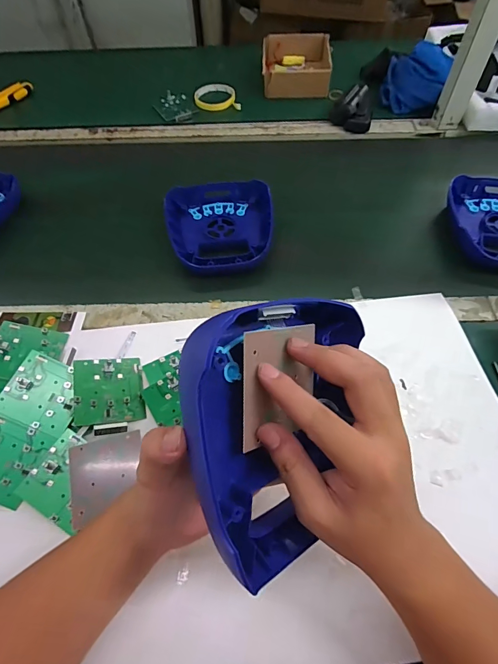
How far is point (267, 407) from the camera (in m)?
0.263
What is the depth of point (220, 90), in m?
0.803
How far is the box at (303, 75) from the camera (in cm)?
80.1
